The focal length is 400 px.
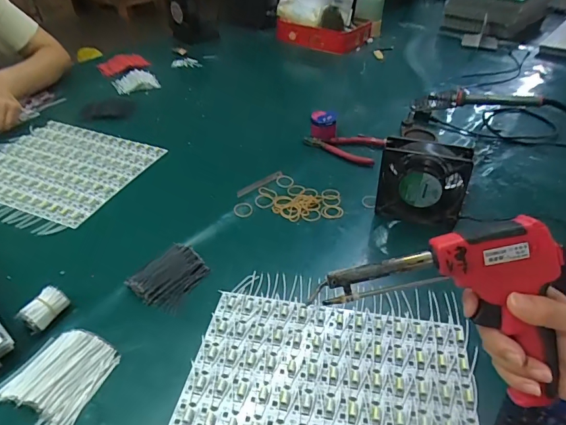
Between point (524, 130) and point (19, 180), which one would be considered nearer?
point (19, 180)

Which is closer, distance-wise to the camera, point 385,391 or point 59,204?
point 385,391

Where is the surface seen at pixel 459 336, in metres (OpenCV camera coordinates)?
(0.201, 0.141, 0.455)

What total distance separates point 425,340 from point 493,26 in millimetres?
1059

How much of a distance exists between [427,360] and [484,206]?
30.4 centimetres

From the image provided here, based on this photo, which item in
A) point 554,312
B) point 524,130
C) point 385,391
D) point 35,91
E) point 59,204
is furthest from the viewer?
point 35,91

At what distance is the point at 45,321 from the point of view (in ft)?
1.53

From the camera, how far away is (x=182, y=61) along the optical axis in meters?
1.09

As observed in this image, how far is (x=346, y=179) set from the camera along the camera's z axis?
687 mm

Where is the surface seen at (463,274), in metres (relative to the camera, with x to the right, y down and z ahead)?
(0.140, 0.048, 0.309)

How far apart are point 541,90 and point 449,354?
30.92 inches

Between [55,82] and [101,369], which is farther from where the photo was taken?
[55,82]

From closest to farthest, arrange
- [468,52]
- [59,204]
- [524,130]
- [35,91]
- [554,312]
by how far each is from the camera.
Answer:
1. [554,312]
2. [59,204]
3. [524,130]
4. [35,91]
5. [468,52]

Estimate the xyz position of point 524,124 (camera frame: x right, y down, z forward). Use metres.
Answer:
(0.480, -0.174, 0.790)

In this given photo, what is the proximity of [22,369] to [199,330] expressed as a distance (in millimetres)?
189

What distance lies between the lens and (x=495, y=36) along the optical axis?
1.15 metres

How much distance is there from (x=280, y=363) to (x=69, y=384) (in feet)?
0.72

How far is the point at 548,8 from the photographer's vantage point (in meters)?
1.26

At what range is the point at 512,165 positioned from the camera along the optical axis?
27.44 inches

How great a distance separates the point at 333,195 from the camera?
658 mm

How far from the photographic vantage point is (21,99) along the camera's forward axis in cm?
86.2

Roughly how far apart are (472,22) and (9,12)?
1173mm

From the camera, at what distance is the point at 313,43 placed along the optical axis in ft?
3.76
